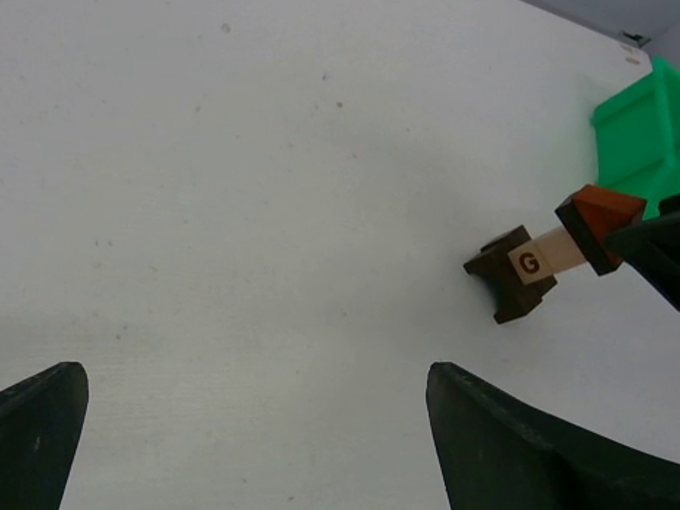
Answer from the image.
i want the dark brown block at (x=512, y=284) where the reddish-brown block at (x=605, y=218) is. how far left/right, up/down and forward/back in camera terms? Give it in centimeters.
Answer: 4.1 to the right, 4.4 up and 6.6 back
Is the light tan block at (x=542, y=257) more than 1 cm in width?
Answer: yep
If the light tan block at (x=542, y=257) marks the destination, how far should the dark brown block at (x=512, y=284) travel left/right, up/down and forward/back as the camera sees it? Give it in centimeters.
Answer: 1.8 to the right, 2.0 up and 1.7 back
